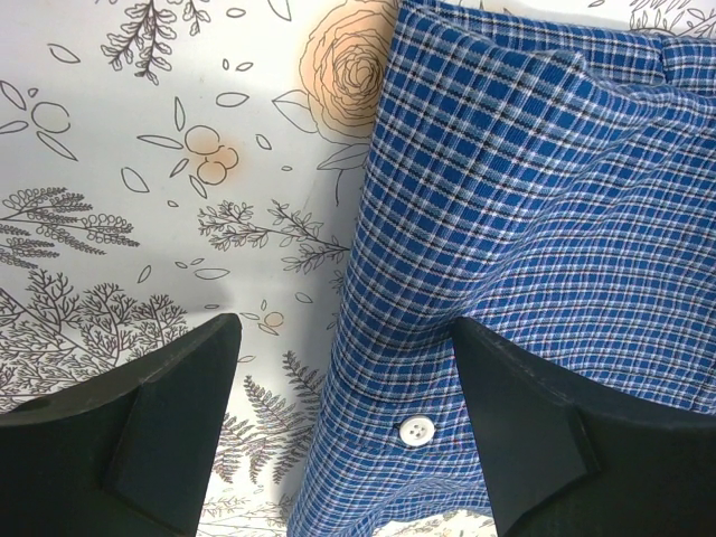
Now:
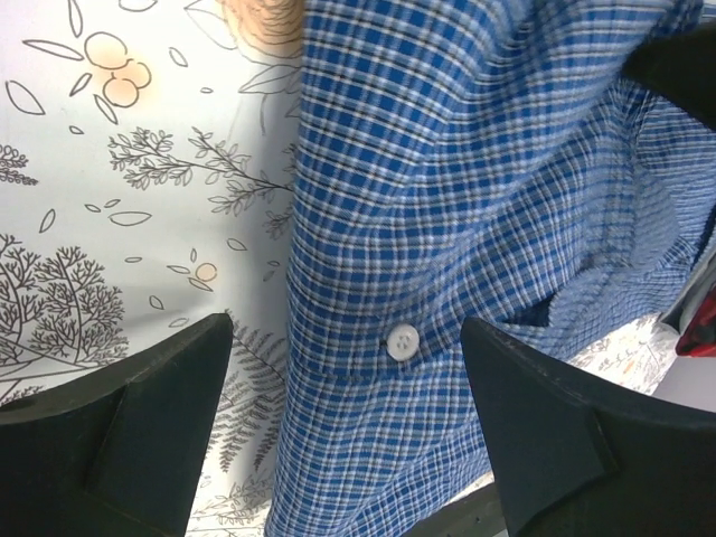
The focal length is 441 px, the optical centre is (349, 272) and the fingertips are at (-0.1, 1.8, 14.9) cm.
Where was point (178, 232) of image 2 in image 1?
[252, 285]
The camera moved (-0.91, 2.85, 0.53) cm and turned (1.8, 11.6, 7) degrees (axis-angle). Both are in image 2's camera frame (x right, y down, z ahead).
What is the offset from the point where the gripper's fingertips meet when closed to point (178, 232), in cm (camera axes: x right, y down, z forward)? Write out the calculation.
Match in image 1: (252, 285)
Lens distortion: small
With the camera's turn undone = (252, 285) rotated by (-1.8, -11.6, -7) degrees = (156, 319)
Parallax in y = 319 - 232 = 87 px
Pixels from centre = 319 - 272 = 47 px
Depth = (focal length * move down - pixels from centre * move ahead) / parallax = (441 * 2.85 - 47 * 0.53) / 87 = (1256.85 - 24.91) / 87 = 1231.94 / 87 = 14.2 cm
Right of the camera = (x - centre x) * depth / focal length = (178 - 349) * 14.2 / 441 = -5.5 cm
Down from the camera = (y - centre y) * depth / focal length = (232 - 272) * 14.2 / 441 = -1.3 cm
From the fingertips = (right, down, depth) - fingertips = (-5.5, -1.3, 14.2) - (-0.1, 1.8, 14.9) = (-5.4, -3.1, -0.7) cm
Would the fingertips close on that exact spot? no
